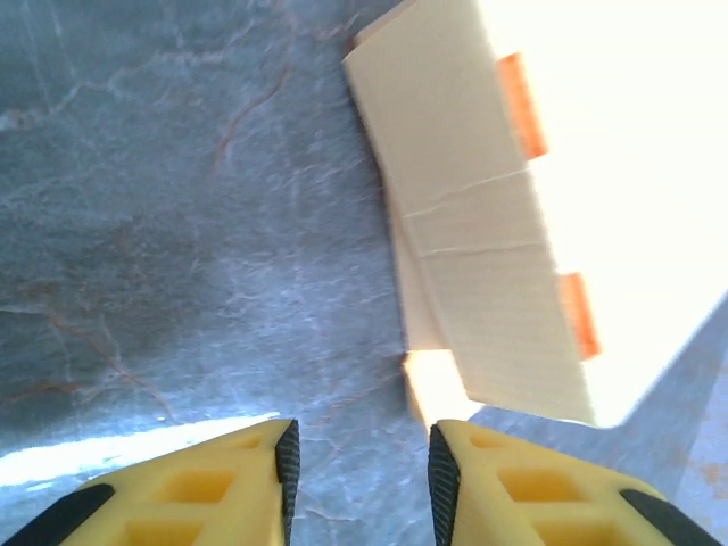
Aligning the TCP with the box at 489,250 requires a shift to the right.
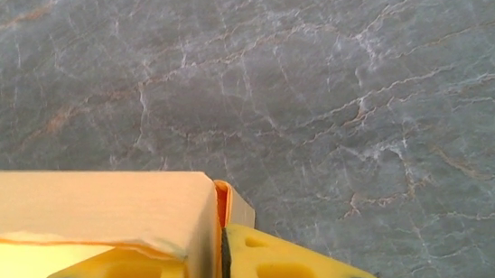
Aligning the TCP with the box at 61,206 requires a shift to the left.
